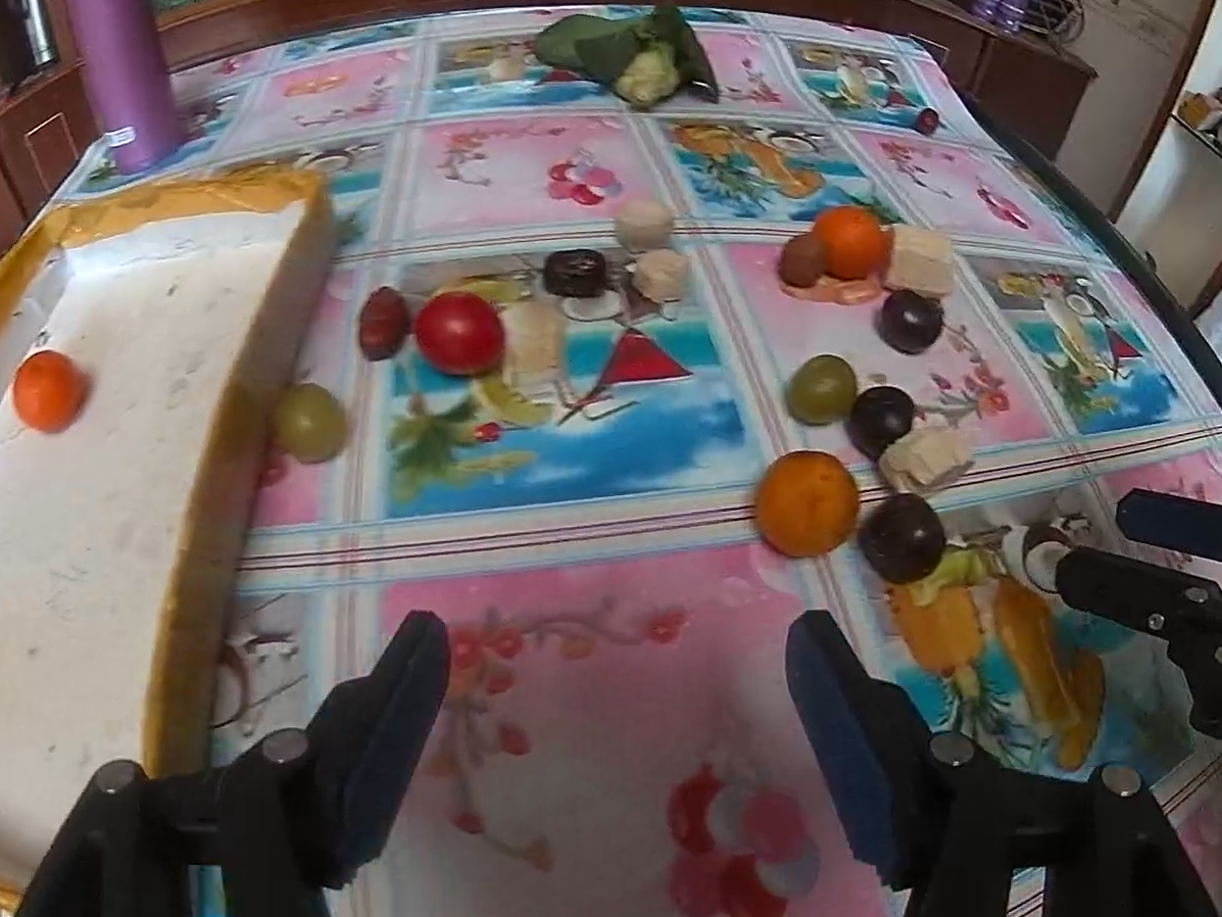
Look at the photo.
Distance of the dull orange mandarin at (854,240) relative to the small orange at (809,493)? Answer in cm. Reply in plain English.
In the real scene, the small orange at (809,493) and the dull orange mandarin at (854,240) are separated by 14.5 centimetres, point to point.
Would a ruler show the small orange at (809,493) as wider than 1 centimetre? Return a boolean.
True
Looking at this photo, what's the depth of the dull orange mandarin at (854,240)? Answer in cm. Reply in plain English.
The camera is separated from the dull orange mandarin at (854,240) by 25.3 centimetres.
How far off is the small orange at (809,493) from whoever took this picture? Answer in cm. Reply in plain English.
In camera coordinates, the small orange at (809,493) has a depth of 17.0 centimetres.
